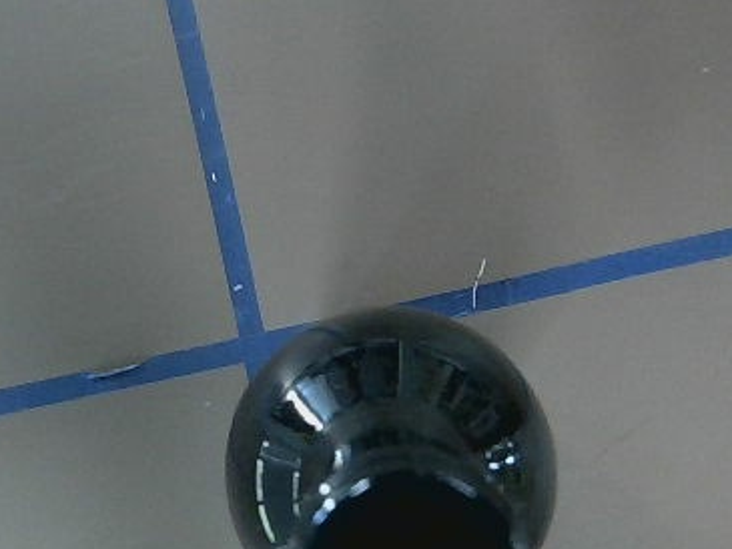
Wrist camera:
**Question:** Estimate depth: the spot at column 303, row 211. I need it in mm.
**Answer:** 353

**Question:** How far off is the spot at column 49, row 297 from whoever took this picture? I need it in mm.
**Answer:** 353

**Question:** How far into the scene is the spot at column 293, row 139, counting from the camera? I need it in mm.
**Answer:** 353

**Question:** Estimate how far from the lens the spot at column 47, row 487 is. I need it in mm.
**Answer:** 352

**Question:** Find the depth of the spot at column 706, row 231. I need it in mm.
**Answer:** 353

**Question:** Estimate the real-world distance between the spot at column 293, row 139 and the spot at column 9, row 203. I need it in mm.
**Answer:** 113

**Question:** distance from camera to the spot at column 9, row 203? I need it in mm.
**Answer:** 353

